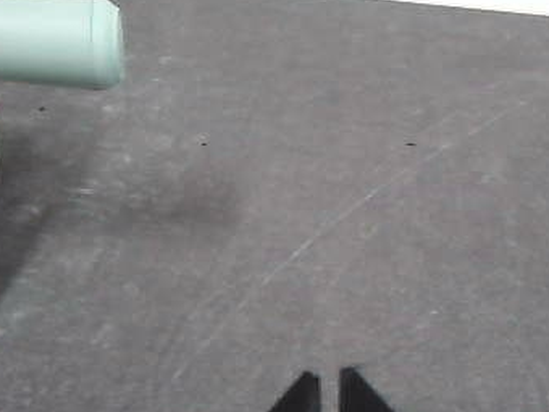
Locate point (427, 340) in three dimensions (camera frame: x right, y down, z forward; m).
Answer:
(0.065, 0.057, 0.304)

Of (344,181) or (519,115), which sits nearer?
(344,181)

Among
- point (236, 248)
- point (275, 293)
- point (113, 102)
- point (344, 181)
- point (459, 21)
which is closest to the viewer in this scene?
point (275, 293)

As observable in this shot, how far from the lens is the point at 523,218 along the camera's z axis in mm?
388

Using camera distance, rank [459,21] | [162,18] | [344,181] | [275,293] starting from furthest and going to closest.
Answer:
1. [459,21]
2. [162,18]
3. [344,181]
4. [275,293]

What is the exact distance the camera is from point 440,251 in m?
0.36

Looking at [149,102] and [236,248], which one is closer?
[236,248]

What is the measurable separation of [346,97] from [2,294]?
27.4 cm

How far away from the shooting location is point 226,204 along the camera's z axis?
14.99 inches

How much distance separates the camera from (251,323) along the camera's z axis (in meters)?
0.31

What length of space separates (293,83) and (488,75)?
0.16 meters

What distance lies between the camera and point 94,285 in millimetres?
321

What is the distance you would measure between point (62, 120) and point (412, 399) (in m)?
0.28

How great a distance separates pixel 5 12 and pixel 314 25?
15.54 inches

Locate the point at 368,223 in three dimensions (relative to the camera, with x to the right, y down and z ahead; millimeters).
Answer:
(49, 9, 375)

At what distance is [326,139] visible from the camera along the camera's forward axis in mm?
449

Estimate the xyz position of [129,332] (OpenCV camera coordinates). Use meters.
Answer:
(-0.058, 0.051, 0.298)

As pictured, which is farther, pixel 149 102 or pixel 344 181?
pixel 149 102

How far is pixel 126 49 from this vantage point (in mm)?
540

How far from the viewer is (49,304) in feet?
1.01

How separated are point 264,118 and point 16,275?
0.647 ft

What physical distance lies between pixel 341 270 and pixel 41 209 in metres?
0.15

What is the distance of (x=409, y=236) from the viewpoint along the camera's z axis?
0.37 meters
